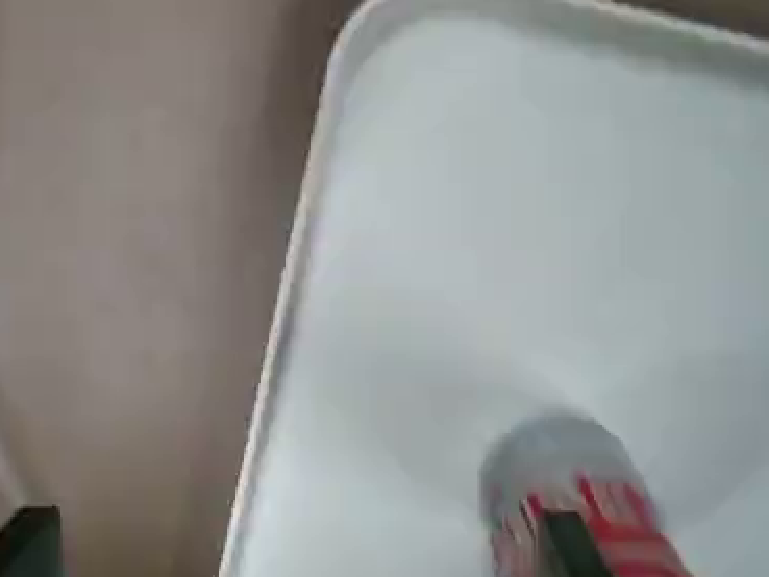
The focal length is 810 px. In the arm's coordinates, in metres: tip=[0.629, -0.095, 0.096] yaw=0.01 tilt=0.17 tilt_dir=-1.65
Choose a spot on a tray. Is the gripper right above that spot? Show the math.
Tray: at (726, 244)
Spot straight below the gripper: (330, 330)
Offset right in the picture ≈ 0.118 m
Offset up in the picture ≈ 0.028 m
Picture right, in the arm's axes = (cos(yaw), sin(yaw)) = (cos(0.01), sin(0.01)) = (1.000, 0.010)
Picture up, in the arm's axes = (-sin(yaw), cos(yaw)) = (-0.010, 1.000)
Move = offset right × picture right + offset up × picture up = 0.118 × (1.000, 0.010) + 0.028 × (-0.010, 1.000) = (0.118, 0.029) m
New position = tip + move = (0.629, -0.095) + (0.118, 0.029) = (0.747, -0.066) m
Distance to move = √(0.118² + 0.029²) = 0.122 m
Lined up (within 0.02 m)? 0.122 ≥ 0.02, so no
